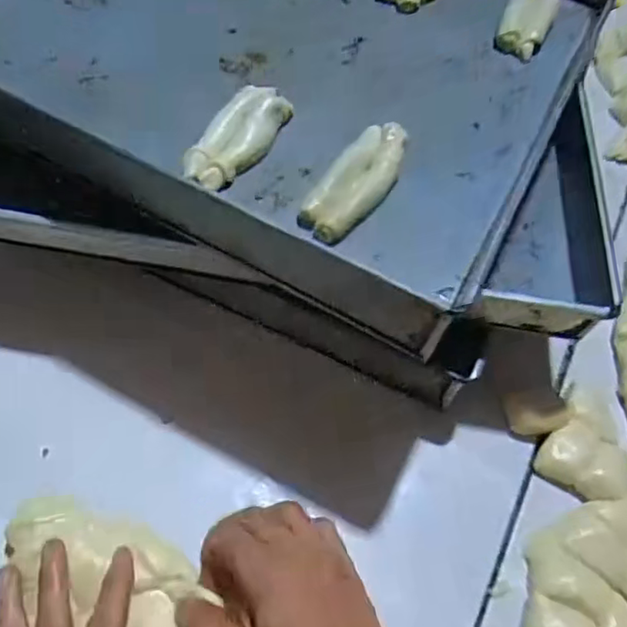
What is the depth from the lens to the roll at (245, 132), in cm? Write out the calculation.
Edges: (276, 89), (197, 184)
Real size across the line of sight: about 8.6 cm
Size in the image = sqrt((276 - 197)^2 + (184 - 89)^2) = 124 px
Focal length: about 610 px
Depth = focal length * real size / size in the image = 610 * 8.6 / 124 = 42.3 cm
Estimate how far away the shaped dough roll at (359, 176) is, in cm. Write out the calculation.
Edges: (402, 125), (313, 236)
Real size across the line of sight: about 9.6 cm
Size in the image = sqrt((402 - 313)^2 + (236 - 125)^2) = 142 px
Depth = focal length * real size / size in the image = 610 * 9.6 / 142 = 41.2 cm
